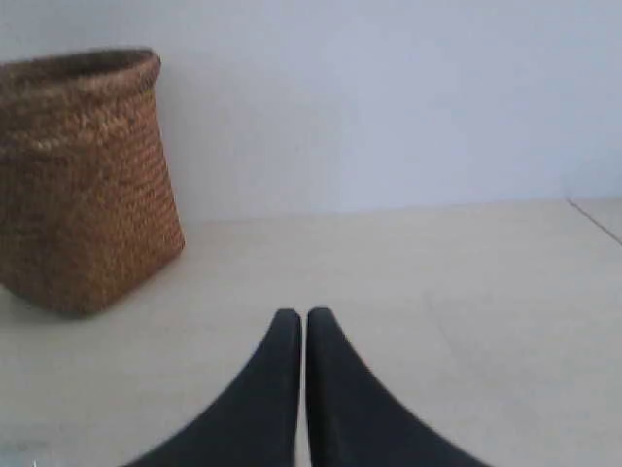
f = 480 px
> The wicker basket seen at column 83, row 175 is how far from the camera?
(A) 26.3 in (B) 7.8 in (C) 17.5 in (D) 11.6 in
(C)
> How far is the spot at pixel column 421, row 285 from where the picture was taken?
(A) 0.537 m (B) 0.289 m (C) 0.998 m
(A)
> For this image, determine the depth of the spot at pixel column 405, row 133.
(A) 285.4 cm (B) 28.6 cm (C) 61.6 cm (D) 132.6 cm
(C)
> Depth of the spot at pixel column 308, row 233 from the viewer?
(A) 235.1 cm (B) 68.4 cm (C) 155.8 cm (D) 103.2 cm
(B)
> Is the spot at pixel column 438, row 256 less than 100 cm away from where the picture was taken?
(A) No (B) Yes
(B)
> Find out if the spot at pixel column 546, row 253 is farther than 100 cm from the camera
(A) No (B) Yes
(A)
